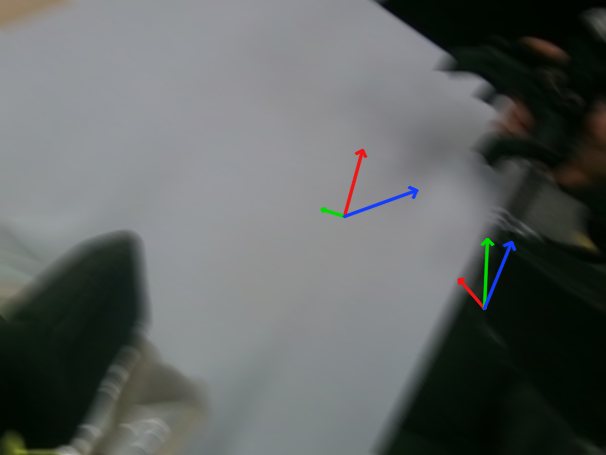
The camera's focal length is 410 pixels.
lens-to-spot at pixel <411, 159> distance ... 47.4 centimetres.
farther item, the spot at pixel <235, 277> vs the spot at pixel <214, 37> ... The spot at pixel <214, 37>.
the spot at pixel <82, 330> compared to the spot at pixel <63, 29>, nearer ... The spot at pixel <82, 330>.
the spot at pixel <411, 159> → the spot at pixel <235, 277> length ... 25.4 centimetres.
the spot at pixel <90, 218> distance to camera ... 31.5 centimetres.
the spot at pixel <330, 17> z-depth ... 54.7 centimetres.
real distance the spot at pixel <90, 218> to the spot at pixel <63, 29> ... 21.8 centimetres.
